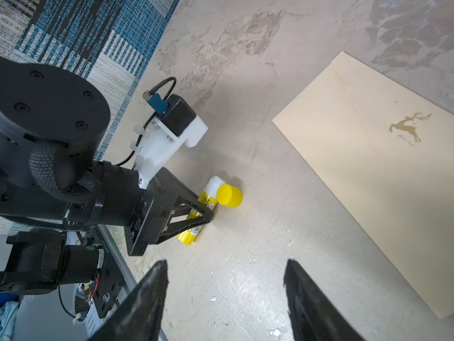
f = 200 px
Q1. How far is it, along the gripper's heading, from the fingertips to the small yellow cap at (230, 196)?
A1. Approx. 0.138 metres.

Q2. hand lined up w/ the small yellow cap at (230, 196) to within 0.03 metres? Return a boolean.
A2. False

Q3. How far does the arm still need to advance before the fingertips are even with the glue stick at (206, 198)?
A3. Approx. 0.165 metres.

Q4. The glue stick at (206, 198), left or right of the fingertips, and how much?
A4. Left by 0.025 metres.

